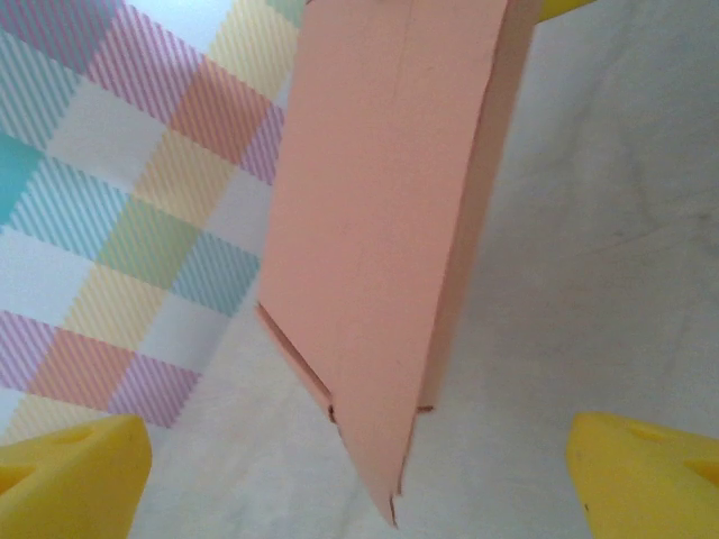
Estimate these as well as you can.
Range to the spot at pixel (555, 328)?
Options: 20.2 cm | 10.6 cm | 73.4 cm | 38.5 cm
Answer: 20.2 cm
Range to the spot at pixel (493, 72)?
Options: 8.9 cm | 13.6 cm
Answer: 8.9 cm
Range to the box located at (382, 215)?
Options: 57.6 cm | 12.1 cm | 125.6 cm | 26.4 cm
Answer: 12.1 cm
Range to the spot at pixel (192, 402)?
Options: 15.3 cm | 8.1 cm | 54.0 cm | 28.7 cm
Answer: 54.0 cm
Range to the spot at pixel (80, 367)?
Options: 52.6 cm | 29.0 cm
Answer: 52.6 cm
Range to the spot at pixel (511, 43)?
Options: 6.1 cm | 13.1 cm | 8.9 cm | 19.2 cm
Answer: 8.9 cm
